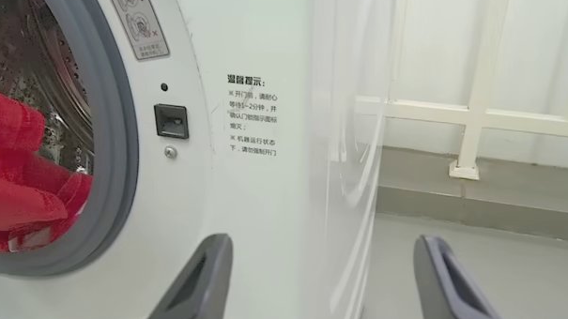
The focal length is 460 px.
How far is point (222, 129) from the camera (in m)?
0.278
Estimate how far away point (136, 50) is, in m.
0.291
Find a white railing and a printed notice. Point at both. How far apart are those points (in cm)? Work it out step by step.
White railing: at (473, 115), depth ≈ 117.2 cm
Printed notice: at (253, 101), depth ≈ 26.5 cm
Offset across the image ≈ 49.4 cm
Depth offset = 117.2 - 26.5 = 90.7 cm
Distance = sqrt(offset across the image^2 + depth offset^2) = sqrt(49.4^2 + 90.7^2) = 103.3 cm
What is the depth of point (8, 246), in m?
0.409
